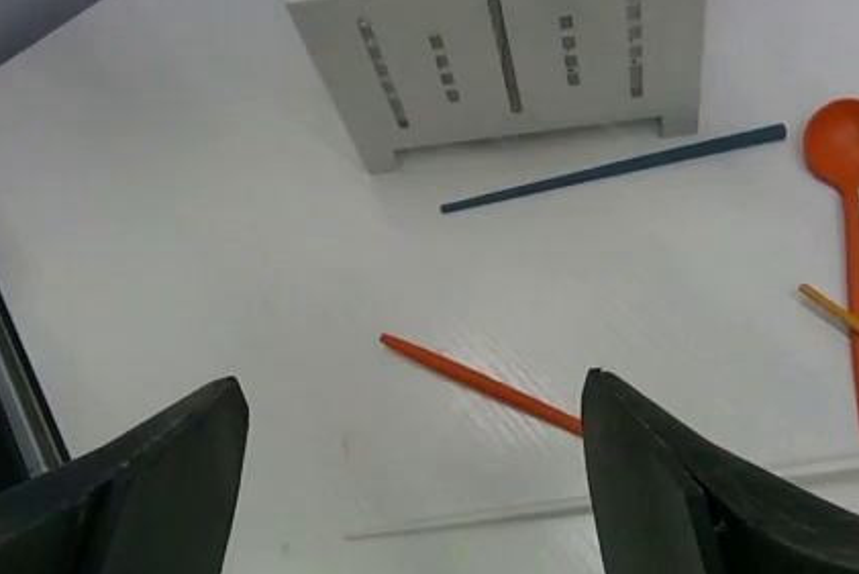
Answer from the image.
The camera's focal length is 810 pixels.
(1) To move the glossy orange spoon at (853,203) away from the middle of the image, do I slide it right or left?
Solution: Right
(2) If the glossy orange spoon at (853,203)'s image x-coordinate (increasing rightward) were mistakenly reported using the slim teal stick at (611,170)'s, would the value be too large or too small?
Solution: Too small
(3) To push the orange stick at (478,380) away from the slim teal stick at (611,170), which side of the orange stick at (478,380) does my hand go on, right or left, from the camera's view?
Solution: Right
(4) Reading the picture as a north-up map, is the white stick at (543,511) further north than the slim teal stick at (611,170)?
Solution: No
